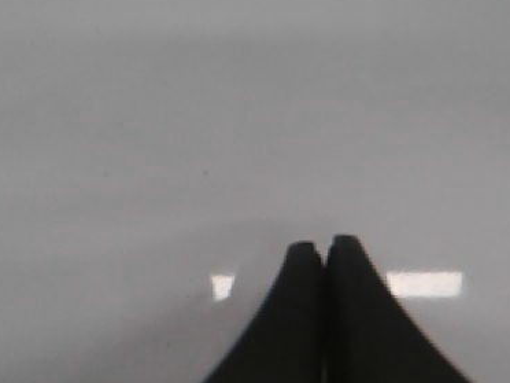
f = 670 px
how far r the fingers from the whiteboard @ <295, 67>
a. 1.3 inches b. 2.6 inches c. 0.6 inches d. 0.3 inches
-> b
